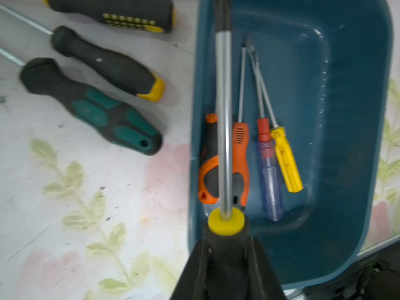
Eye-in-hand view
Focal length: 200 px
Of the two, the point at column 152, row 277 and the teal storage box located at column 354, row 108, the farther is the point at column 152, row 277.
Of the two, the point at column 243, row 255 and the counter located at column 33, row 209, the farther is the counter located at column 33, row 209.
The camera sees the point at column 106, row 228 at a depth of 21.2 cm.
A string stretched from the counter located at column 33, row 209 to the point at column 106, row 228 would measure 6.0 cm.
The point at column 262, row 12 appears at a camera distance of 18.5 cm.
